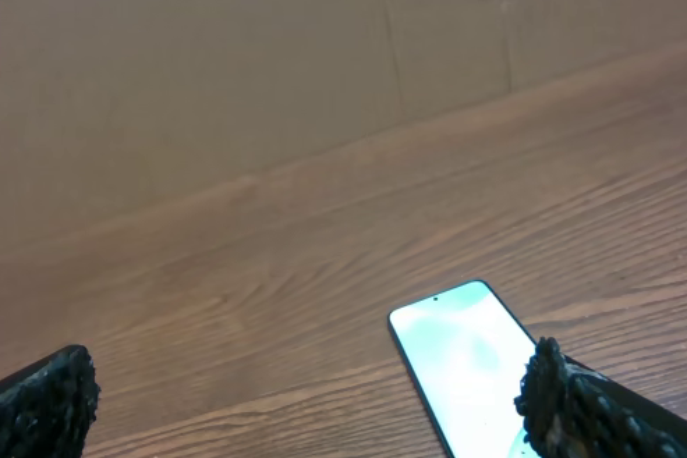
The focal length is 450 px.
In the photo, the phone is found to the right of the gripper.
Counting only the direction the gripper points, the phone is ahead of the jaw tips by 14.6 centimetres.
